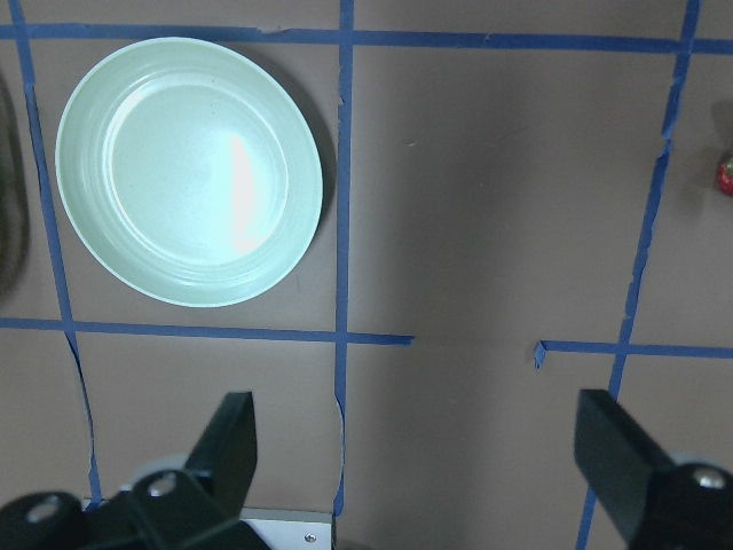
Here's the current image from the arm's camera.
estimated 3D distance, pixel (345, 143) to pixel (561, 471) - 35.4 cm
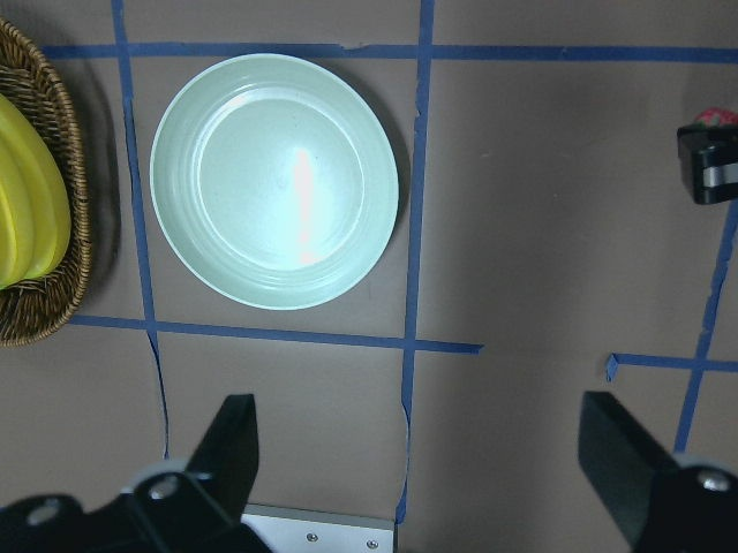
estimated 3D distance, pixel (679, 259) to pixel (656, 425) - 14.8 cm
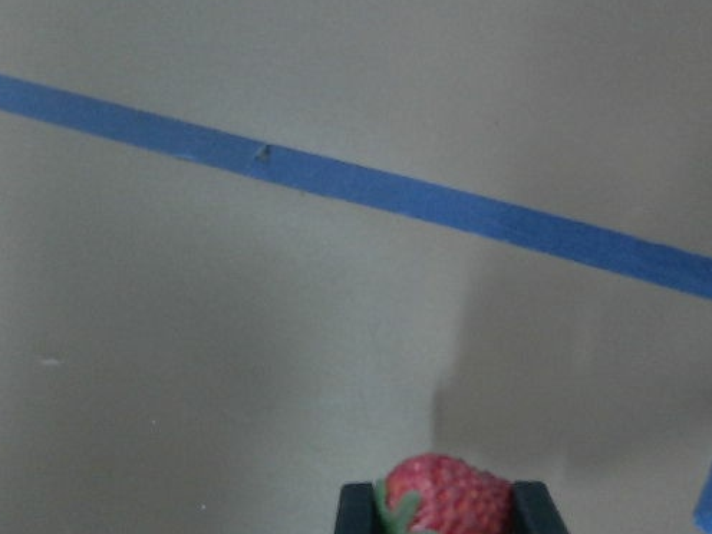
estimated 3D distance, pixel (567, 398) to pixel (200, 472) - 10.5 cm
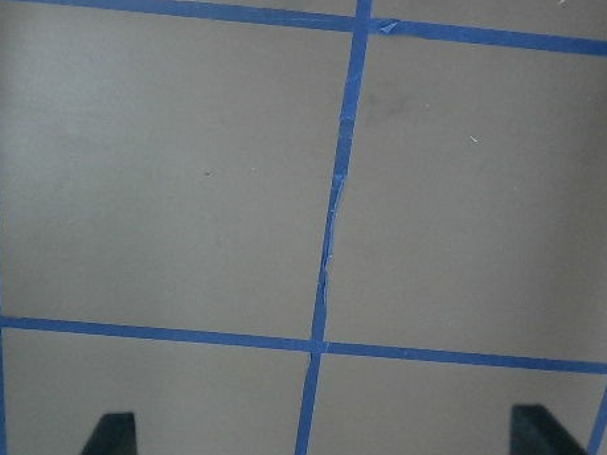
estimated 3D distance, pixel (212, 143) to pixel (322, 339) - 17.0 cm
